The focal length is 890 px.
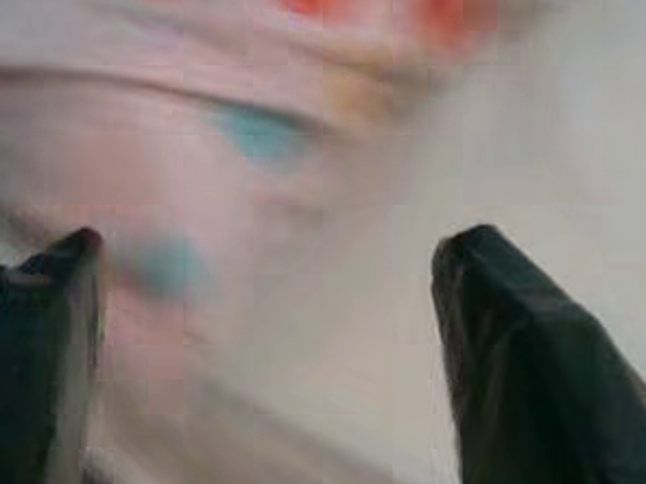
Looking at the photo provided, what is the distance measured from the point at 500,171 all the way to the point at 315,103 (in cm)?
15.0

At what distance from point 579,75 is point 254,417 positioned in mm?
316

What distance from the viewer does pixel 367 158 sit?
541mm

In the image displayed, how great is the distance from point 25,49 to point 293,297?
0.634 ft

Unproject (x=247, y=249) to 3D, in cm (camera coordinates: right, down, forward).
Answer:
(-3.7, 0.3, 42.3)

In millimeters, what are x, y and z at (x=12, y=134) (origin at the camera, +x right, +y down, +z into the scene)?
(-160, -55, 435)

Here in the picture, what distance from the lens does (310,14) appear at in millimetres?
446

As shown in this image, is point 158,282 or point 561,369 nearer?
point 561,369

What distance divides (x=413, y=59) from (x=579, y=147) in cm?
12.7

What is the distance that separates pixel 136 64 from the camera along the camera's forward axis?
0.423 metres

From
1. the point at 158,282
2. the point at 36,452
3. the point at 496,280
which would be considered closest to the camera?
the point at 36,452

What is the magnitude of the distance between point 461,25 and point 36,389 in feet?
1.576

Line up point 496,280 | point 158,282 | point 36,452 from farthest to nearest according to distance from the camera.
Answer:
1. point 158,282
2. point 496,280
3. point 36,452

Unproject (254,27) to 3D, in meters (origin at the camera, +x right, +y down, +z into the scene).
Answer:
(-0.034, -0.107, 0.432)

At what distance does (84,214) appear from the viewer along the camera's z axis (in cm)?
42.6

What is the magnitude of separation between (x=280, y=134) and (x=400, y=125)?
0.480 ft

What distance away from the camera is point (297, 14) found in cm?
44.2

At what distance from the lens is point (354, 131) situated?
0.465 meters

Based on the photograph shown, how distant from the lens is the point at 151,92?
0.419 metres

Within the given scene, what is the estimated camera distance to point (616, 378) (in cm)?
7.9

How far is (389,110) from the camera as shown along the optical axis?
1.629 ft

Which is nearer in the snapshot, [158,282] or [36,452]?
[36,452]

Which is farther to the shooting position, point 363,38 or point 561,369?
point 363,38
